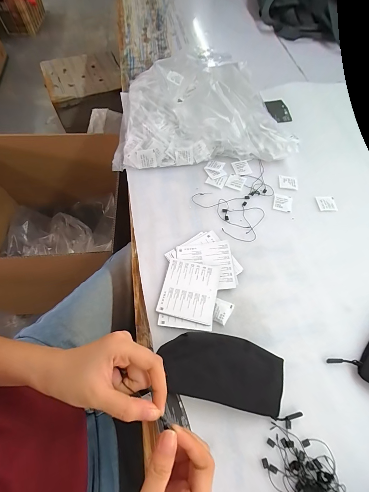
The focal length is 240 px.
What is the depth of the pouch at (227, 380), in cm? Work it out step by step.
Opposite edges: (156, 352), (283, 384)
Real span ≈ 18.0 cm
Span in the image = √((283 − 156)² + (384 − 352)²) = 131 px
Distance from the camera = focal length × real span ÷ span in the image = 240 × 18.0 ÷ 131 = 33.0 cm
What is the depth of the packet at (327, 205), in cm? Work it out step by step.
Opposite edges: (315, 197), (337, 210)
Real span ≈ 5.8 cm
Span in the image = √((337 − 315)² + (210 − 197)²) = 26 px
Distance from the camera = focal length × real span ÷ span in the image = 240 × 5.8 ÷ 26 = 53.5 cm
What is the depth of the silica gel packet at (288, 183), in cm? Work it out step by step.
Opposite edges: (278, 181), (297, 184)
Real span ≈ 4.6 cm
Span in the image = √((297 − 278)² + (184 − 181)²) = 19 px
Distance from the camera = focal length × real span ÷ span in the image = 240 × 4.6 ÷ 19 = 58.1 cm
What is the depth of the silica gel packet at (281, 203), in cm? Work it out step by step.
Opposite edges: (273, 203), (292, 203)
Real span ≈ 4.3 cm
Span in the image = 292 − 273 = 19 px
Distance from the camera = focal length × real span ÷ span in the image = 240 × 4.3 ÷ 19 = 54.3 cm
